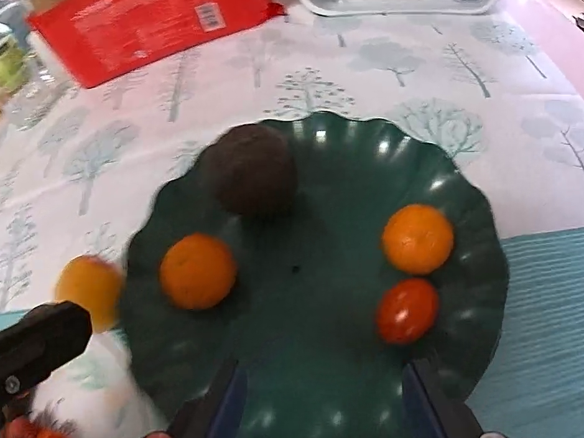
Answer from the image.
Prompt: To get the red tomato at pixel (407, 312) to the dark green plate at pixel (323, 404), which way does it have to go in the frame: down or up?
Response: down

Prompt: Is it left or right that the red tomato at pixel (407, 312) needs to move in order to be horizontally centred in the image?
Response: left

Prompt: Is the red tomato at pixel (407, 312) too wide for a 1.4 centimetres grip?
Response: yes

